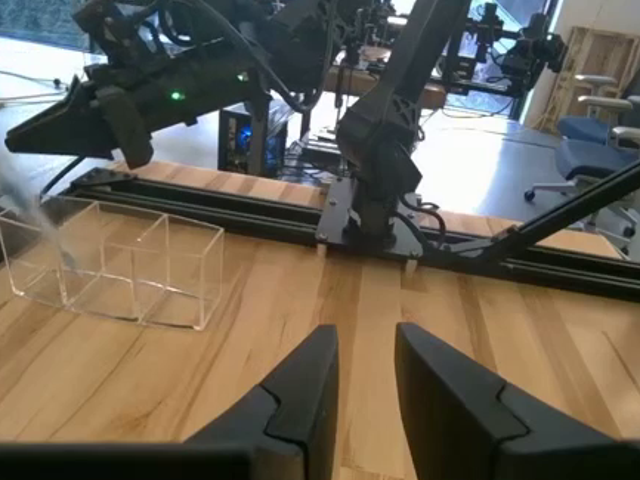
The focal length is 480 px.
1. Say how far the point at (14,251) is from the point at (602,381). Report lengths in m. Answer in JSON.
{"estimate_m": 0.55}
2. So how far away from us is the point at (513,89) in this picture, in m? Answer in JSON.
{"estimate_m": 1.73}
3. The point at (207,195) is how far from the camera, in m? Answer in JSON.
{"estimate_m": 0.63}
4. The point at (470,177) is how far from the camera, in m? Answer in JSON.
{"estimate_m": 3.32}
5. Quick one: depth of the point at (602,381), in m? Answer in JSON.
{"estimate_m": 0.43}
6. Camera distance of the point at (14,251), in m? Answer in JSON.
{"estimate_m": 0.43}
